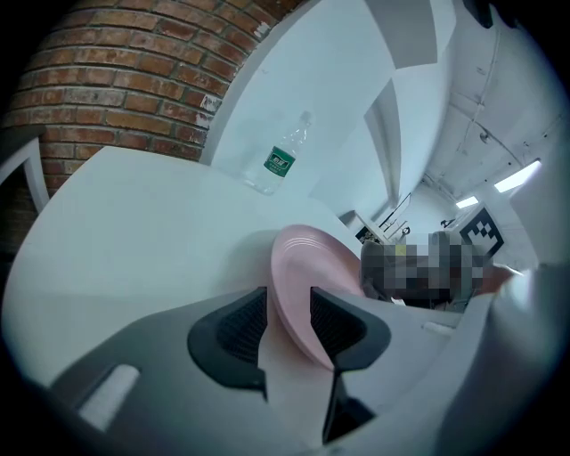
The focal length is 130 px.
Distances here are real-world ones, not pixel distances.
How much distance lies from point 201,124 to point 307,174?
41.8 cm

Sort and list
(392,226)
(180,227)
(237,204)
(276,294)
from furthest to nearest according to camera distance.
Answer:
(392,226) > (237,204) > (180,227) > (276,294)

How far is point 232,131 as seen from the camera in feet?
0.873

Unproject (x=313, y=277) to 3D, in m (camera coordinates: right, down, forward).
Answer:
(0.046, 0.082, 0.214)

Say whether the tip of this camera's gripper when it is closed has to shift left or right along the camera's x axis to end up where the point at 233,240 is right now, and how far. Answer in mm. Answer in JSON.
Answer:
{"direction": "left", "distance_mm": 82}

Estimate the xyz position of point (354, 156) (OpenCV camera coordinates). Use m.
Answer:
(0.510, -0.539, 0.863)

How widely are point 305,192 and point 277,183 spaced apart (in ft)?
0.834

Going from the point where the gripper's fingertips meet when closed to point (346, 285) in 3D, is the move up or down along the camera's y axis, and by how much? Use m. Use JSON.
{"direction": "down", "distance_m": 0.047}

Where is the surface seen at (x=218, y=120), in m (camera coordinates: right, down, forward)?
(-0.191, -0.307, 0.296)

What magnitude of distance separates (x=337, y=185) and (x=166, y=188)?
1092 millimetres

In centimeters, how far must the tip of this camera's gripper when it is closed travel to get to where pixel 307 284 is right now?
9.2

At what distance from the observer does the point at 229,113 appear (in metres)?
0.243

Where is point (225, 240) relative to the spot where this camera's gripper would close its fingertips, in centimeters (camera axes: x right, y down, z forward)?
(-9.0, -3.8, 6.3)

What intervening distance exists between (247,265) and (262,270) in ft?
0.071

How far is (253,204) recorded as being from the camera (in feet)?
0.926

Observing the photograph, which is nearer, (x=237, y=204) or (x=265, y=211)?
(x=237, y=204)

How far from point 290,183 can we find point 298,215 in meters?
0.177

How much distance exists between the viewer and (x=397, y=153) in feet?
3.113

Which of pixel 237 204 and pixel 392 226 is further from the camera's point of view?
pixel 392 226

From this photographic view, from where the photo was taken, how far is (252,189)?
333 mm

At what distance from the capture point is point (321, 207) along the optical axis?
0.575 meters

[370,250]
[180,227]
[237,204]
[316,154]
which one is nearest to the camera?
[180,227]

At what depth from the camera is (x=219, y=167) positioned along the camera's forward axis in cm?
31.2

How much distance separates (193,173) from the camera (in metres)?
0.237

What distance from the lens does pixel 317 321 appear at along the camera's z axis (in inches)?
3.13

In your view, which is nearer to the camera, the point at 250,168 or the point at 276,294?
the point at 276,294

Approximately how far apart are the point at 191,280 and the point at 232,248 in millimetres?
68
